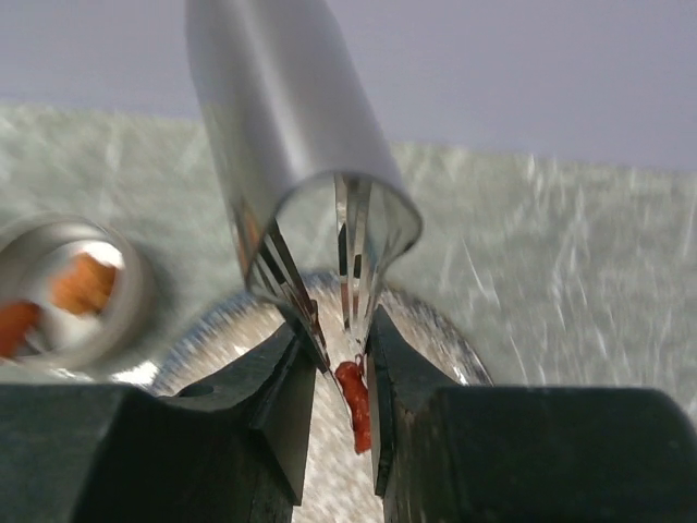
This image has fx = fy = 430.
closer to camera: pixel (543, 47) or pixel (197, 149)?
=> Pixel (543, 47)
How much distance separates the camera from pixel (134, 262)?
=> 0.322m
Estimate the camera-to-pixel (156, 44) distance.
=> 0.340m
